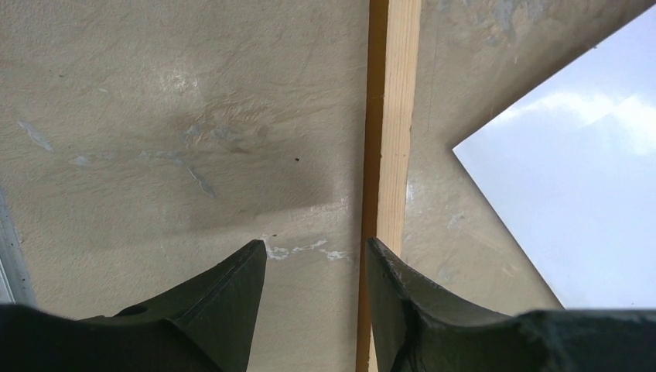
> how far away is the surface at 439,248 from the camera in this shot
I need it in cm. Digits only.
20.4
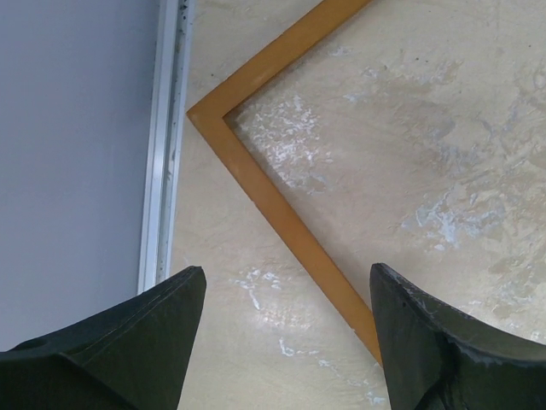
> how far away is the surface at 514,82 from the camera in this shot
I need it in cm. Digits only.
25.8
